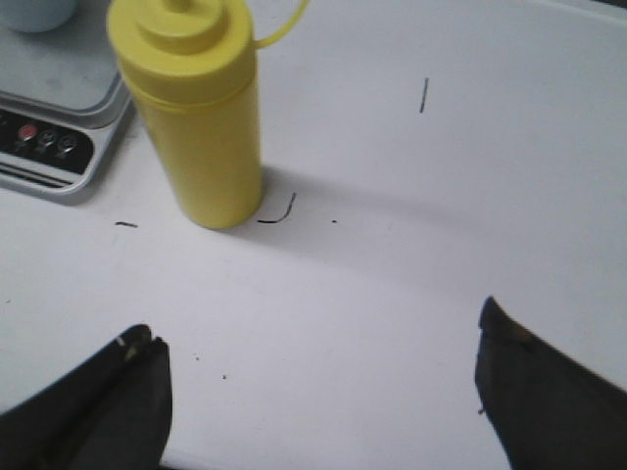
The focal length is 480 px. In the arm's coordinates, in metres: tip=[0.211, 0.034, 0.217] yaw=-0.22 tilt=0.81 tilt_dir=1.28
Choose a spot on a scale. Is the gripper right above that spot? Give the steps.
Scale: at (64, 93)
Where the gripper would land: (298, 417)
Error right in the picture ≈ -0.163 m
Error up in the picture ≈ 0.208 m
Picture right, in the arm's axes = (cos(yaw), sin(yaw)) = (cos(-0.22), sin(-0.22)) = (0.976, -0.218)
Picture up, in the arm's axes = (-sin(yaw), cos(yaw)) = (0.218, 0.976)
Move = error right · picture right + error up · picture up = -0.163 · (0.976, -0.218) + 0.208 · (0.218, 0.976) = (-0.114, 0.239) m
Target = tip + move = (0.211, 0.034) + (-0.114, 0.239) = (0.097, 0.273) m
Distance to move = √((-0.114)² + 0.239²) = 0.265 m
Lined up (within 0.02 m)? 0.265 ≥ 0.02, so no
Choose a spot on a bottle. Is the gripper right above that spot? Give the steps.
Bottle: at (186, 53)
Where the gripper would land: (298, 417)
Error right in the picture ≈ -0.050 m
Error up in the picture ≈ 0.129 m
Picture right, in the arm's axes = (cos(yaw), sin(yaw)) = (cos(-0.22), sin(-0.22)) = (0.976, -0.218)
Picture up, in the arm's axes = (-sin(yaw), cos(yaw)) = (0.218, 0.976)
Move = error right · picture right + error up · picture up = -0.050 · (0.976, -0.218) + 0.129 · (0.218, 0.976) = (-0.021, 0.137) m
Target = tip + move = (0.211, 0.034) + (-0.021, 0.137) = (0.190, 0.171) m
Distance to move = √((-0.021)² + 0.137²) = 0.139 m
Lined up (within 0.02 m)? 0.139 ≥ 0.02, so no
